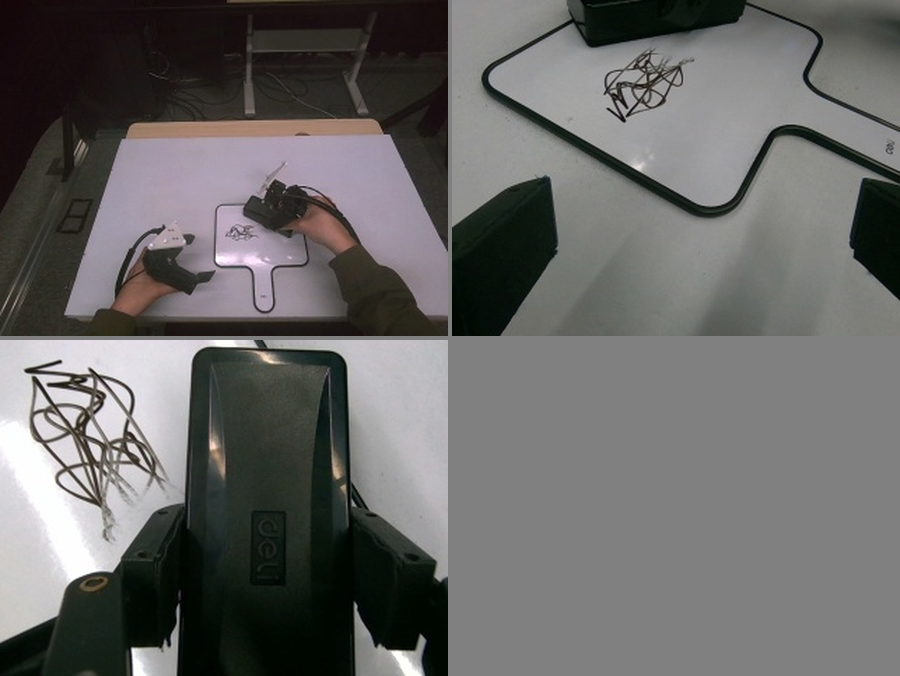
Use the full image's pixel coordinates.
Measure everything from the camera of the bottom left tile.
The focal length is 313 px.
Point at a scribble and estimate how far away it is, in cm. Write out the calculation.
Position in the image: (89, 432)
Edges: (53, 362), (129, 502)
Apparent span = √((129 - 53)² + (502 - 362)²) = 159 px
Physical span ≈ 6.5 cm
Depth = focal length · physical span / apparent span = 313 · 6.5 / 159 = 12.8 cm
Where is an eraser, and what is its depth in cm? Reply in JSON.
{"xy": [264, 439], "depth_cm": 8.1}
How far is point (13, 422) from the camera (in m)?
0.120
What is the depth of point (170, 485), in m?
0.120
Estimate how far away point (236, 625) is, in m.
0.074
